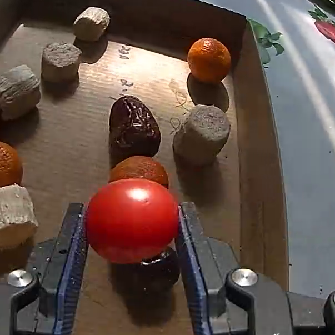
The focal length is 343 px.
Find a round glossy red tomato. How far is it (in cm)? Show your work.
Position in the image: (132, 221)
Endpoints: (84, 221), (177, 221)
Apparent span = 177 − 84 = 93 px
Physical span ≈ 3.2 cm
Distance = focal length × physical span ÷ apparent span = 343 × 3.2 ÷ 93 = 11.8 cm
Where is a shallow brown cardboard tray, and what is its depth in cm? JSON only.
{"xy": [261, 149], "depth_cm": 21.0}
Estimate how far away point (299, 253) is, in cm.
19.4
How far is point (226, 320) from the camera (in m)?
0.07
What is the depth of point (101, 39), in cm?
27.4
